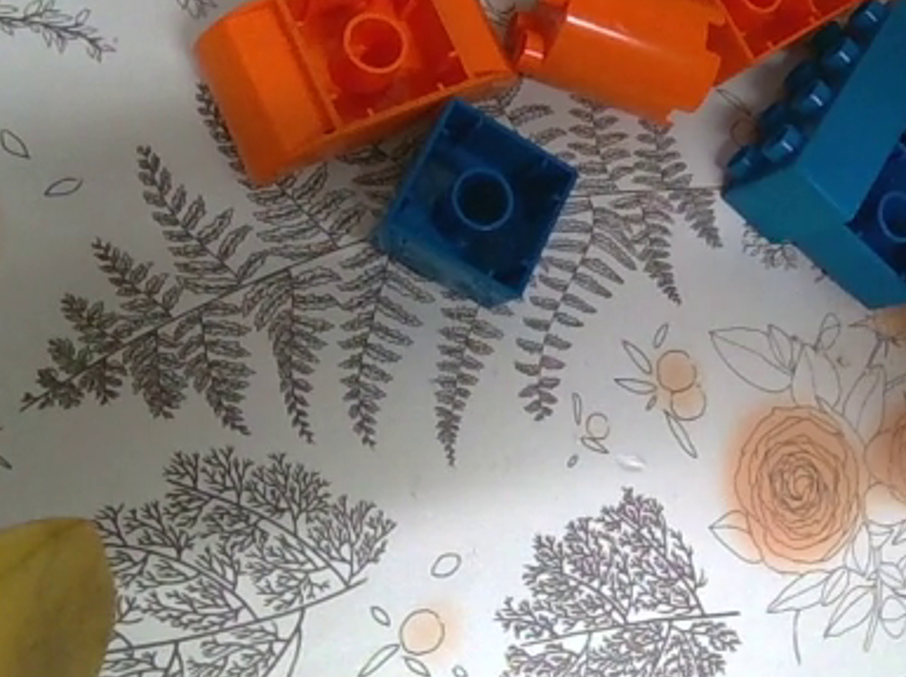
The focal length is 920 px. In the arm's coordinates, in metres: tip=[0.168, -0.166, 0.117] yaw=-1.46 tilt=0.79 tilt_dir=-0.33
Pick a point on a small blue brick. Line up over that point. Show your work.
Small blue brick: at (474, 198)
Spot straight below the gripper: (359, 503)
Error right in the picture ≈ 0.018 m
Error up in the picture ≈ 0.061 m
Picture right, in the arm's axes = (cos(yaw), sin(yaw)) = (cos(-1.46), sin(-1.46)) = (0.111, -0.994)
Picture up, in the arm's axes = (-sin(yaw), cos(yaw)) = (0.994, 0.111)
Move = error right × picture right + error up × picture up = 0.018 × (0.111, -0.994) + 0.061 × (0.994, 0.111) = (0.063, -0.011) m
Target = tip + move = (0.168, -0.166) + (0.063, -0.011) = (0.231, -0.177) m
Distance to move = √(0.063² + (-0.011)²) = 0.064 m
Lined up already (within 0.02 m)? 0.064 ≥ 0.02, so no
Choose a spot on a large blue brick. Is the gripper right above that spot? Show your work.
Large blue brick: at (869, 149)
Spot straight below the gripper: (359, 503)
Error right in the picture ≈ 0.110 m
Error up in the picture ≈ 0.078 m
Picture right, in the arm's axes = (cos(yaw), sin(yaw)) = (cos(-1.46), sin(-1.46)) = (0.111, -0.994)
Picture up, in the arm's axes = (-sin(yaw), cos(yaw)) = (0.994, 0.111)
Move = error right × picture right + error up × picture up = 0.110 × (0.111, -0.994) + 0.078 × (0.994, 0.111) = (0.090, -0.101) m
Target = tip + move = (0.168, -0.166) + (0.090, -0.101) = (0.258, -0.267) m
Distance to move = √(0.090² + (-0.101)²) = 0.135 m
Lined up (within 0.02 m)? 0.135 ≥ 0.02, so no
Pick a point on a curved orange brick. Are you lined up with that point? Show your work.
Curved orange brick: at (351, 59)
Spot straight below the gripper: (359, 503)
Error right in the picture ≈ -0.009 m
Error up in the picture ≈ 0.087 m
Picture right, in the arm's axes = (cos(yaw), sin(yaw)) = (cos(-1.46), sin(-1.46)) = (0.111, -0.994)
Picture up, in the arm's axes = (-sin(yaw), cos(yaw)) = (0.994, 0.111)
Move = error right × picture right + error up × picture up = -0.009 × (0.111, -0.994) + 0.087 × (0.994, 0.111) = (0.085, 0.019) m
Target = tip + move = (0.168, -0.166) + (0.085, 0.019) = (0.253, -0.147) m
Distance to move = √(0.085² + 0.019²) = 0.087 m
Lined up (within 0.02 m)? 0.087 ≥ 0.02, so no
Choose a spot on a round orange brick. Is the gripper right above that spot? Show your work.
Round orange brick: at (615, 31)
Spot straight below the gripper: (359, 503)
Error right in the picture ≈ 0.045 m
Error up in the picture ≈ 0.099 m
Picture right, in the arm's axes = (cos(yaw), sin(yaw)) = (cos(-1.46), sin(-1.46)) = (0.111, -0.994)
Picture up, in the arm's axes = (-sin(yaw), cos(yaw)) = (0.994, 0.111)
Move = error right × picture right + error up × picture up = 0.045 × (0.111, -0.994) + 0.099 × (0.994, 0.111) = (0.103, -0.034) m
Target = tip + move = (0.168, -0.166) + (0.103, -0.034) = (0.271, -0.200) m
Distance to move = √(0.103² + (-0.034)²) = 0.108 m
Lined up (within 0.02 m)? 0.108 ≥ 0.02, so no
